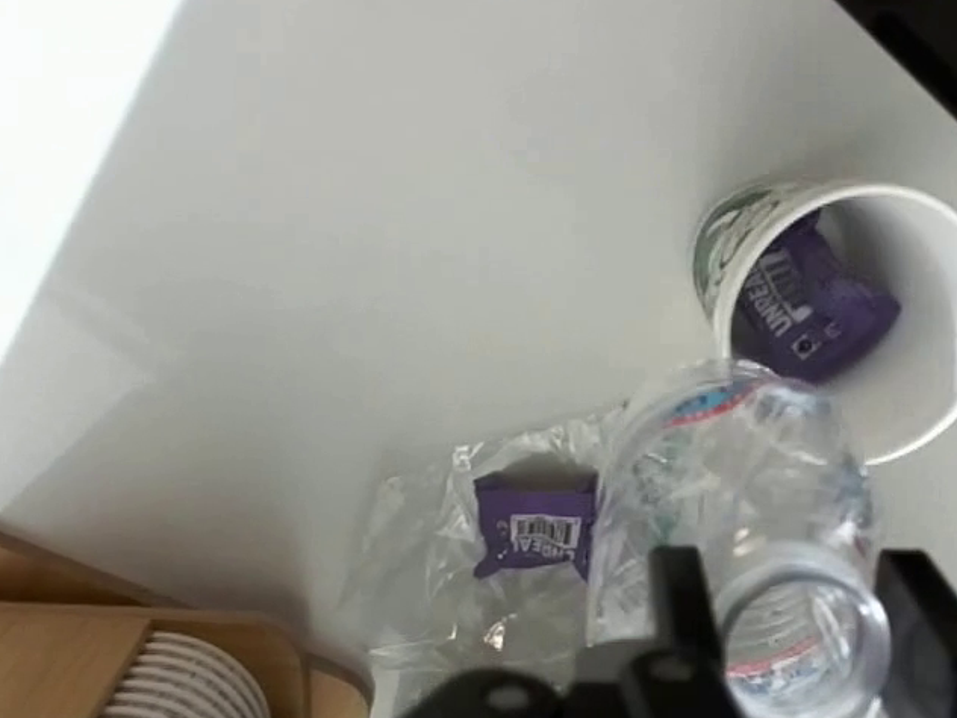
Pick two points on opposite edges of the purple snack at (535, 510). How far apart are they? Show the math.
True size ≈ 3.8 cm
Edges: (534, 566), (536, 481)
Size in pixels = sqrt((536 - 534)^2 + (566 - 481)^2) = 85 px
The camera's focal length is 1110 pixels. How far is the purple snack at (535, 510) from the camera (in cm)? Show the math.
Distance = focal length * true size / size in pixels = 1110 * 3.8 / 85 = 49.6 cm
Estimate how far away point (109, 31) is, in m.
0.412
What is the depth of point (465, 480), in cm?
48.9
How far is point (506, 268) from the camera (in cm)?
45.2
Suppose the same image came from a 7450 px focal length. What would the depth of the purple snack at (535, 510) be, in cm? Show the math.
Distance = focal length * true size / size in pixels = 7450 * 3.8 / 85 = 333.1 cm
